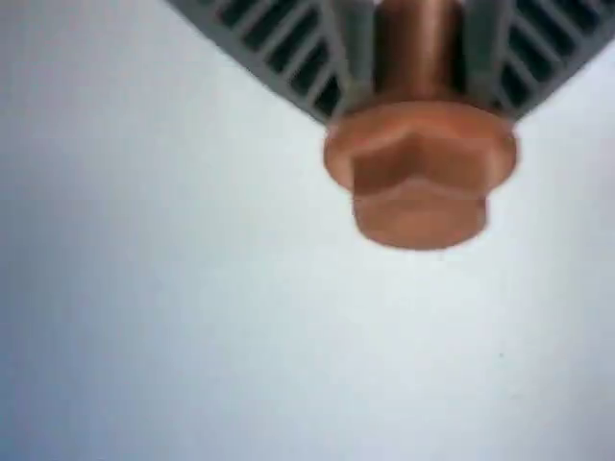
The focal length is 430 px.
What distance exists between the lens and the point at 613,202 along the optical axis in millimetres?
183

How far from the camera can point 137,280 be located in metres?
0.195

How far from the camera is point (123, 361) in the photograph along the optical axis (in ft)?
0.707

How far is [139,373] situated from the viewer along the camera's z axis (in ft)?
0.719

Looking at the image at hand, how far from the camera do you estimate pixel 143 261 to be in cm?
19.0

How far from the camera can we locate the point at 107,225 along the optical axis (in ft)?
0.597

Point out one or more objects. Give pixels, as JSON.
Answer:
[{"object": "copper bolt", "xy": [420, 182]}]
